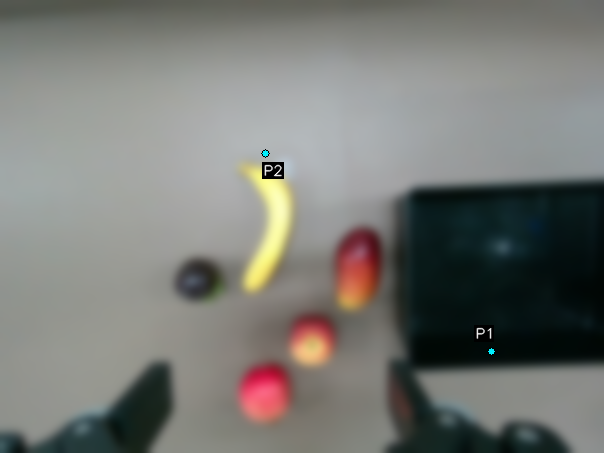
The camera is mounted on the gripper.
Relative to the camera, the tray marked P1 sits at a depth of 508 mm.
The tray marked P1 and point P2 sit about 429 mm from each other.
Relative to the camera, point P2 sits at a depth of 544 mm.
